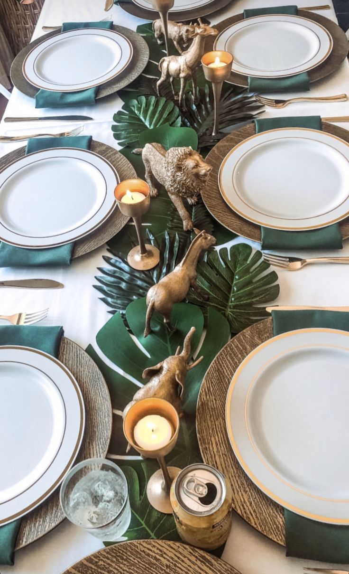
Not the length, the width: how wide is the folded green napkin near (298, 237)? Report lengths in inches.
5
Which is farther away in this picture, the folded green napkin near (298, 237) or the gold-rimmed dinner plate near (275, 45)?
gold-rimmed dinner plate
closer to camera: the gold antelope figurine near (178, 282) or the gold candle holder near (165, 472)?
gold candle holder
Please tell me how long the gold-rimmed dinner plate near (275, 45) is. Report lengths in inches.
10
